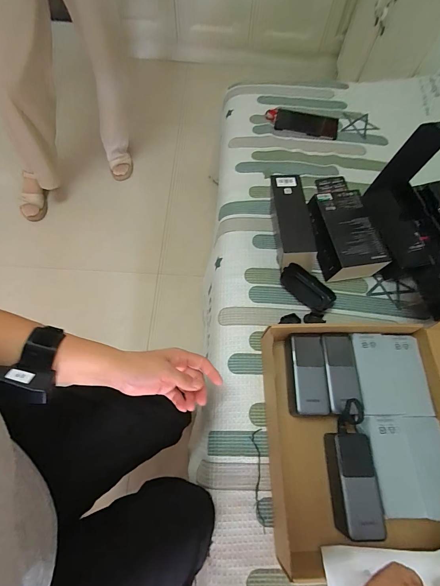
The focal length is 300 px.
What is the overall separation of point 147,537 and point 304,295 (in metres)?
0.47

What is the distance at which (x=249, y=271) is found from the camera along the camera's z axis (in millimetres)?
611

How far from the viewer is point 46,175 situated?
1.06 m

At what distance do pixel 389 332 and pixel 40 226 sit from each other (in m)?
1.99

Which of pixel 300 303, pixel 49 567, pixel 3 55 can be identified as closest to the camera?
pixel 49 567

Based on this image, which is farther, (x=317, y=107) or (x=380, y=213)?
(x=317, y=107)

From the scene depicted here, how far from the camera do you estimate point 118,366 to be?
0.36 metres

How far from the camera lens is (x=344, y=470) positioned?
0.43 metres

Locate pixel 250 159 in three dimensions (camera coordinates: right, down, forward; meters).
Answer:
(0.079, -0.345, 0.767)

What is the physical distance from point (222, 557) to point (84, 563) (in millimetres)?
188

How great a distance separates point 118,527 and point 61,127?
1.43m

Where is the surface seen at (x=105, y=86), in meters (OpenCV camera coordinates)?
(-0.390, -0.706, 1.014)

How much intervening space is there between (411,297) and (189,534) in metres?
0.57

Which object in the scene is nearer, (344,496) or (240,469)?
(344,496)

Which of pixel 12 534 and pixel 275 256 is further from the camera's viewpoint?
pixel 275 256

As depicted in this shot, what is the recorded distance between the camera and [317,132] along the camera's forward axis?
2.608 feet

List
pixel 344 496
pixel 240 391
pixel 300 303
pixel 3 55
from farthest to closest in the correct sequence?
1. pixel 3 55
2. pixel 300 303
3. pixel 240 391
4. pixel 344 496

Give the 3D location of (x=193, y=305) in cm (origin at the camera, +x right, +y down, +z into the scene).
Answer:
(-9.7, 4.5, 107.7)

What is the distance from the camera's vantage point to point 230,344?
1.815ft

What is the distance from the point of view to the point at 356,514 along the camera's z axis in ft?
1.34

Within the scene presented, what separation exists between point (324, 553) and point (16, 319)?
47.8 centimetres

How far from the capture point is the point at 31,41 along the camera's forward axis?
77.2cm

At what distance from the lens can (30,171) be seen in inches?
42.44
